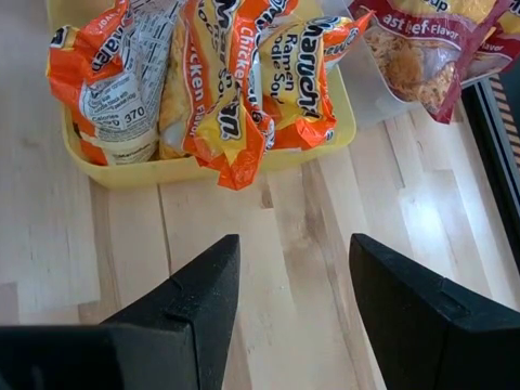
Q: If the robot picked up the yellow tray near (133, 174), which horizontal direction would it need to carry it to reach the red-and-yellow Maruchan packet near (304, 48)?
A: right
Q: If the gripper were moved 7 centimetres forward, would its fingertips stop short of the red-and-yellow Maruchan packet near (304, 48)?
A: Yes
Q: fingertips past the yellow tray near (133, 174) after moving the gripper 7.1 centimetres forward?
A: No
